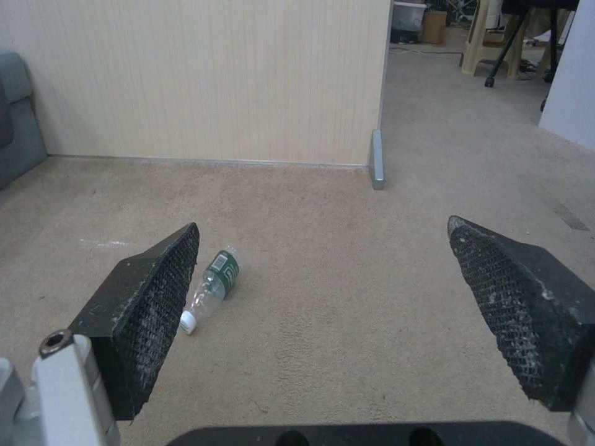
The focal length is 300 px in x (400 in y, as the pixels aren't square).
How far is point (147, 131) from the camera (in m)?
1.096
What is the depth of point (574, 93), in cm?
120.4
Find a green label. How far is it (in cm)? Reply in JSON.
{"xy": [224, 267], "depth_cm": 62.7}
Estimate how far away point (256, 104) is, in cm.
101.0
